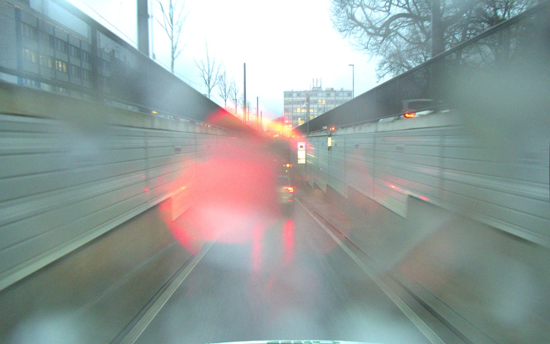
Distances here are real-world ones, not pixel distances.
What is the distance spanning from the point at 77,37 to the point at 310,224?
3269cm

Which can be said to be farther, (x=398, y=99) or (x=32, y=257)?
(x=398, y=99)

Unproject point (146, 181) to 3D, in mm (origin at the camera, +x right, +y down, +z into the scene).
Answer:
(-2071, 188, 7215)

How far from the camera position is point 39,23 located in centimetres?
437

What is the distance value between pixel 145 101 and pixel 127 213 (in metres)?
2.50

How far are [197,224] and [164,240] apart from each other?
13.1ft

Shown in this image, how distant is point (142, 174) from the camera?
7171 millimetres

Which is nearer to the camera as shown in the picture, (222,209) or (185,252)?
(185,252)

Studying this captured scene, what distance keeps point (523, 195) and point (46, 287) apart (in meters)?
5.00

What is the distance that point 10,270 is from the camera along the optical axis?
3.44 metres

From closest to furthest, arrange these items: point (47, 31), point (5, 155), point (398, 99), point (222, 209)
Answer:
point (5, 155), point (47, 31), point (398, 99), point (222, 209)

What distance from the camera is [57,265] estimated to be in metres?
4.30

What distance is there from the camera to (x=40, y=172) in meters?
3.95

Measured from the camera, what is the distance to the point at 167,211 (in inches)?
343

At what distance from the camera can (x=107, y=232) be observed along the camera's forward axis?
5.62 metres

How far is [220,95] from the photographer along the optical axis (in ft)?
121

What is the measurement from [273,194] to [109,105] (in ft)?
39.9

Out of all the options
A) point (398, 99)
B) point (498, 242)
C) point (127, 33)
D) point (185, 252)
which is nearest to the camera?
point (498, 242)

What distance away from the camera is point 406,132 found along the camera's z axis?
9780 mm

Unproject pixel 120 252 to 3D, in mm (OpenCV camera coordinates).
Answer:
(-2027, 1008, 5886)

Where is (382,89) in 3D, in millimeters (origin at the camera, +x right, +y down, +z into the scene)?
(2811, -2055, 12576)

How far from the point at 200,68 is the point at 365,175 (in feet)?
51.7
